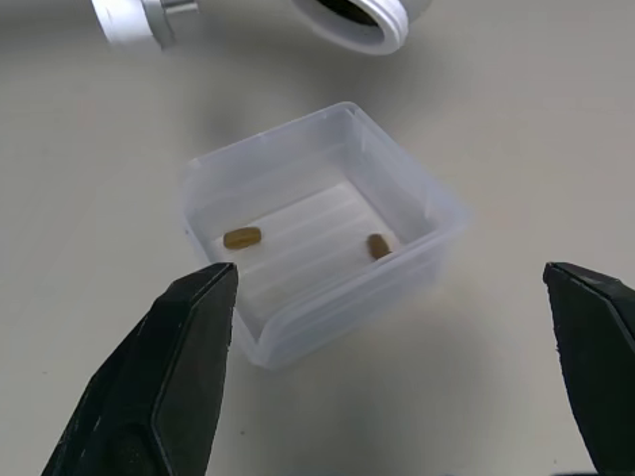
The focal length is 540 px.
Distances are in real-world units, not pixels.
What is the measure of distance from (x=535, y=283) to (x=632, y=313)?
172 mm

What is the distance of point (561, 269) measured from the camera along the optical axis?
11.5 cm

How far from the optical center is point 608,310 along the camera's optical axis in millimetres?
92

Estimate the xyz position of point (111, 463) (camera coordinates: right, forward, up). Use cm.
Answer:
(-2.8, 7.2, -3.0)

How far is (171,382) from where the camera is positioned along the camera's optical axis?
8.3cm

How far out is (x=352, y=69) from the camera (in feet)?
1.206

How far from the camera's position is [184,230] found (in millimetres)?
272

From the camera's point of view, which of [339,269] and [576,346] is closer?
[576,346]

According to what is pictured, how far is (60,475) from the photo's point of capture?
2.71 inches

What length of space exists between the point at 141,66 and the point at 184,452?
35.0 centimetres

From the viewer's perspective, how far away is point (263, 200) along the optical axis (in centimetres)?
28.8

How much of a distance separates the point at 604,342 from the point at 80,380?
0.696ft

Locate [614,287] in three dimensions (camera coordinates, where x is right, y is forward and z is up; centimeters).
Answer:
(5.7, 9.9, -0.9)

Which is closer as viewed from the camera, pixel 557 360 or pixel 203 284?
pixel 203 284

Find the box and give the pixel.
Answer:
[328,231]

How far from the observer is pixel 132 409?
7.7 cm
